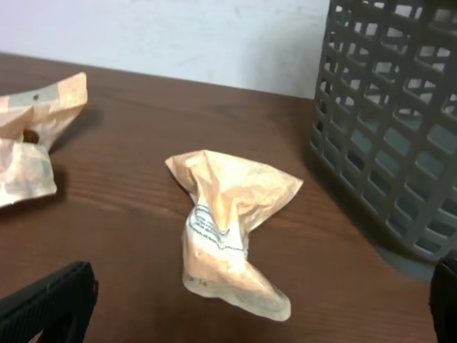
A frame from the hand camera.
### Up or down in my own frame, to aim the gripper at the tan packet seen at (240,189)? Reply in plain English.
Move down.

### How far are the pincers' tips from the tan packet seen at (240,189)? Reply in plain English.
My estimate: 204 mm.

